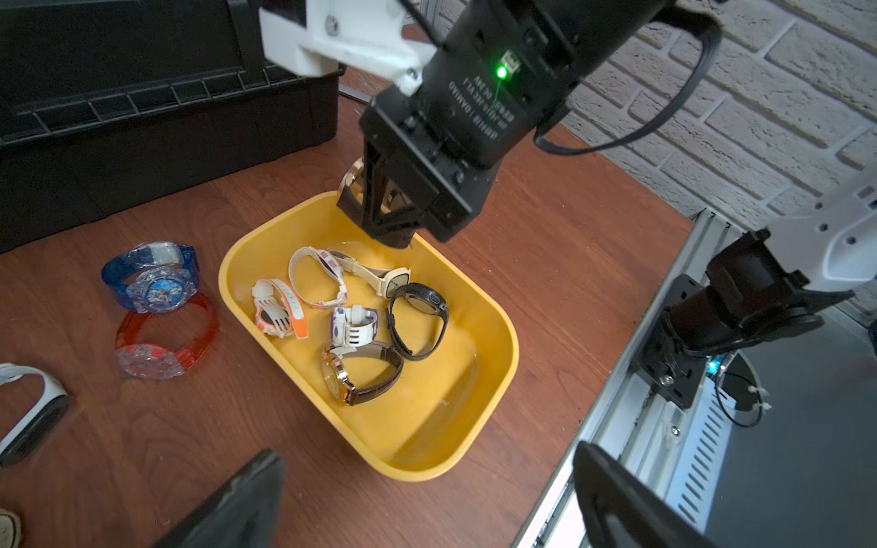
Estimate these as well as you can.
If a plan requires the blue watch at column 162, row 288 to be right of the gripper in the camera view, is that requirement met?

no

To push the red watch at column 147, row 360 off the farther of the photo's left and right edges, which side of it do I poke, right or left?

left

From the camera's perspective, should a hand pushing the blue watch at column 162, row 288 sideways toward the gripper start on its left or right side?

left

